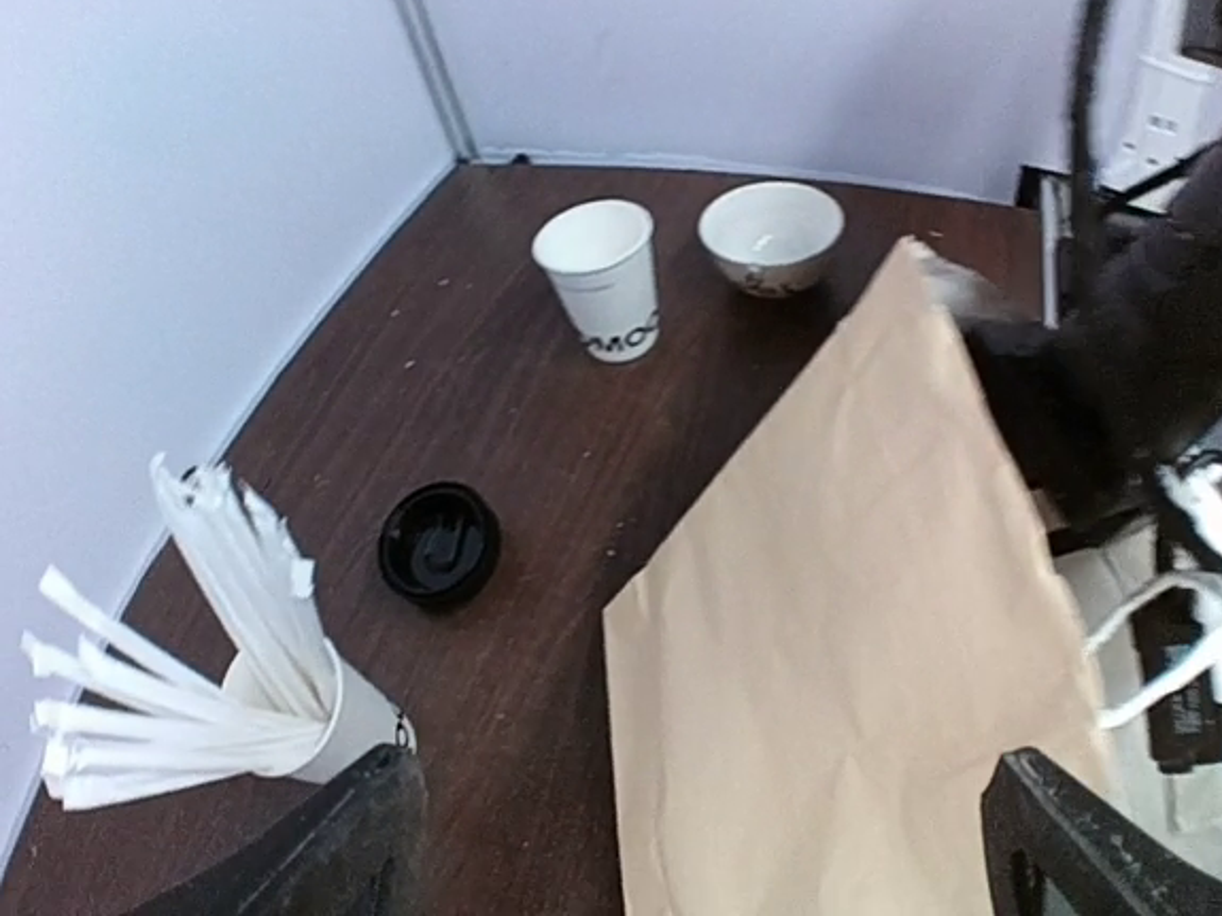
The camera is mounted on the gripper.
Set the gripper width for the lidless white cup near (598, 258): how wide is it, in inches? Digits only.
3.0
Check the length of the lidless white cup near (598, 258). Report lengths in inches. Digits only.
5.0
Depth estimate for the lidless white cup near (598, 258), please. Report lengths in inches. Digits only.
21.0
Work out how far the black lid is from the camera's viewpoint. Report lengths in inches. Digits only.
19.0
